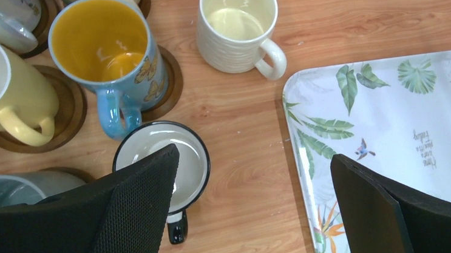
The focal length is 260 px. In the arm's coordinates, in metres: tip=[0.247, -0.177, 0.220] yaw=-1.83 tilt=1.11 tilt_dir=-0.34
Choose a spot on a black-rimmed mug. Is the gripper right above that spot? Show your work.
Black-rimmed mug: pixel (155, 134)
Going straight down, the gripper lands at: (228, 173)
Error right in the picture ≈ -0.080 m
Error up in the picture ≈ 0.031 m
Picture right, in the arm's axes = (cos(yaw), sin(yaw)) = (cos(-1.83), sin(-1.83)) = (-0.256, -0.967)
Picture up, in the arm's axes = (-sin(yaw), cos(yaw)) = (0.967, -0.256)
Move = error right × picture right + error up × picture up = -0.080 × (-0.256, -0.967) + 0.031 × (0.967, -0.256) = (0.050, 0.069) m
Target = tip + move = (0.247, -0.177) + (0.050, 0.069) = (0.297, -0.108) m
Length of the move = √(0.050² + 0.069²) = 0.085 m
Lined up (within 0.02 m)? 0.085 ≥ 0.02, so no
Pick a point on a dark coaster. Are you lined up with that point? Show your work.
Dark coaster: pixel (70, 118)
Going straight down, the gripper lands at: (228, 173)
Error right in the picture ≈ -0.199 m
Error up in the picture ≈ 0.059 m
Picture right, in the arm's axes = (cos(yaw), sin(yaw)) = (cos(-1.83), sin(-1.83)) = (-0.256, -0.967)
Picture up, in the arm's axes = (-sin(yaw), cos(yaw)) = (0.967, -0.256)
Move = error right × picture right + error up × picture up = -0.199 × (-0.256, -0.967) + 0.059 × (0.967, -0.256) = (0.108, 0.177) m
Target = tip + move = (0.247, -0.177) + (0.108, 0.177) = (0.355, 0.000) m
Length of the move = √(0.108² + 0.177²) = 0.207 m
Lined up (within 0.02 m)? 0.207 ≥ 0.02, so no
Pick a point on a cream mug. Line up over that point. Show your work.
Cream mug: pixel (237, 12)
Going straight down, the gripper lands at: (228, 173)
Error right in the picture ≈ 0.000 m
Error up in the picture ≈ 0.220 m
Picture right, in the arm's axes = (cos(yaw), sin(yaw)) = (cos(-1.83), sin(-1.83)) = (-0.256, -0.967)
Picture up, in the arm's axes = (-sin(yaw), cos(yaw)) = (0.967, -0.256)
Move = error right × picture right + error up × picture up = 0.000 × (-0.256, -0.967) + 0.220 × (0.967, -0.256) = (0.213, -0.056) m
Target = tip + move = (0.247, -0.177) + (0.213, -0.056) = (0.460, -0.233) m
Length of the move = √(0.213² + (-0.056)²) = 0.220 m
Lined up before the move (within 0.02 m)? 0.220 ≥ 0.02, so no
